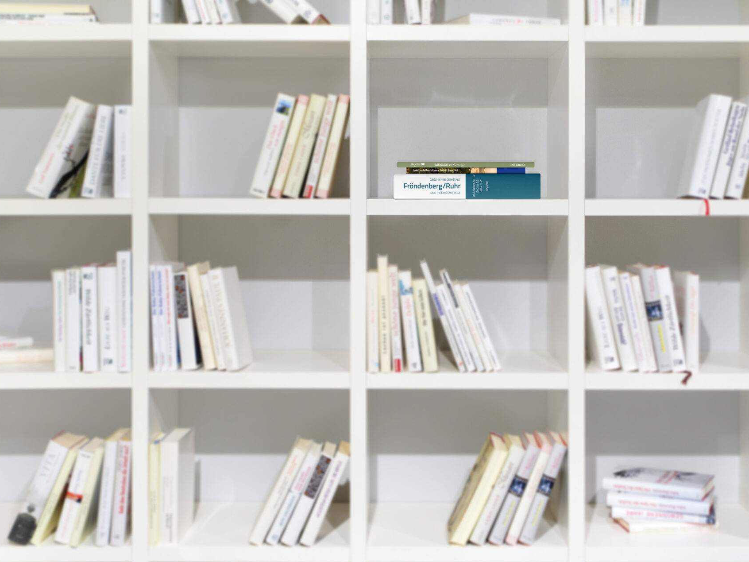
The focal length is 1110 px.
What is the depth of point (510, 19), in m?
2.393
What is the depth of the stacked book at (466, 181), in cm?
238.5
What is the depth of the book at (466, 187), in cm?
238.5
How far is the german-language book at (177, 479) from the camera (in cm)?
236.4
